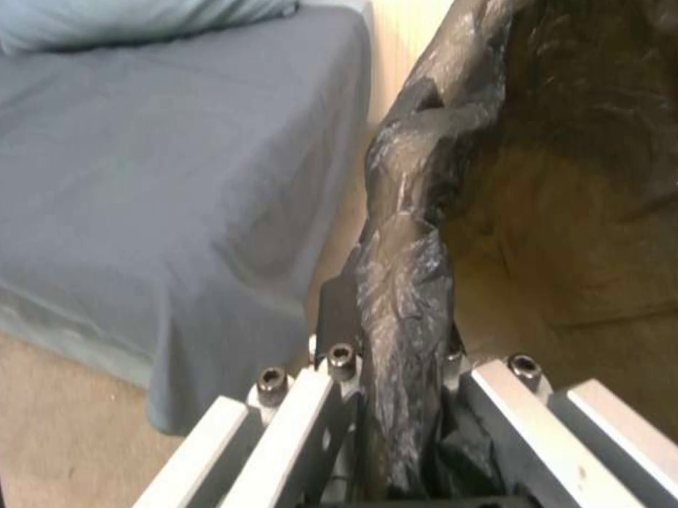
Would you say pixel (215, 348) is behind pixel (329, 98), depth-wise, from the camera's view? Answer yes or no. -> no
Between pixel (53, 104) and pixel (188, 391), which is further from where the shot was taken? -> Pixel (53, 104) is deeper.
For the log: distance between pixel (277, 238) and pixel (188, 391) in cm? No need to be exact. -> Somewhere around 18 centimeters.
Find the distance between pixel (329, 98) and pixel (215, 348). Report lengths in cm. No need to be exact. -> approx 38 centimeters
What is the distance between the camera and pixel (177, 368) in cm? No need to be exact. -> That's 37 centimeters.
i need the depth for pixel (277, 238)
Report lengths in cm. No need to be exact. -> Estimated at 48 centimeters.
